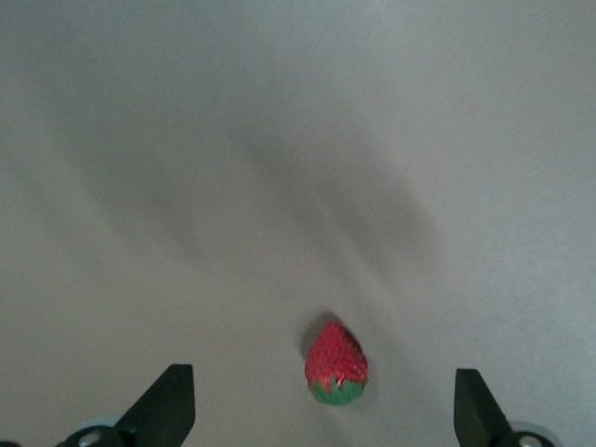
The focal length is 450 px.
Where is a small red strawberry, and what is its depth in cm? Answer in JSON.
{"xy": [335, 369], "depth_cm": 20.9}
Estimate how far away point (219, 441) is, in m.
0.25
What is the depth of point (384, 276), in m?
0.22
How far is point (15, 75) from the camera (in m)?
0.23
